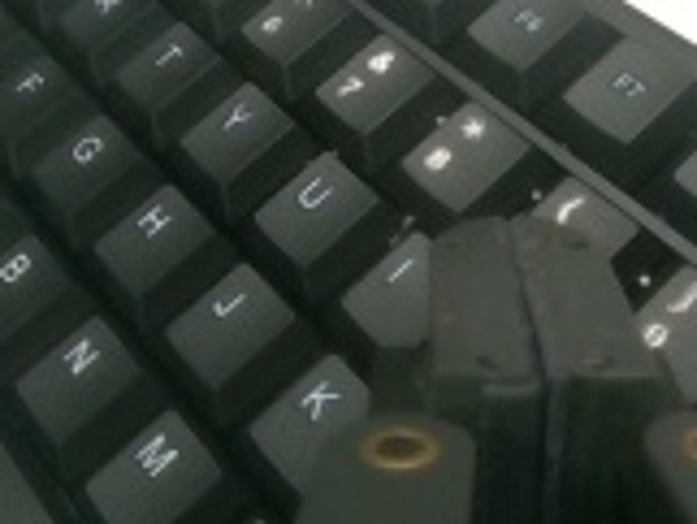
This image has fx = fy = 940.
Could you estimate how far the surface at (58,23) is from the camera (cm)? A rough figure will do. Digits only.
16

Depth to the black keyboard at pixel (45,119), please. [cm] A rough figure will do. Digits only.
15

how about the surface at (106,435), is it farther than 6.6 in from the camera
No

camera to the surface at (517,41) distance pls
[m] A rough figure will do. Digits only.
0.13

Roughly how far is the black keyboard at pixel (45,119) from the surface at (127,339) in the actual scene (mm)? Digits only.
42

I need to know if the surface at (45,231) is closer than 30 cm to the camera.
Yes

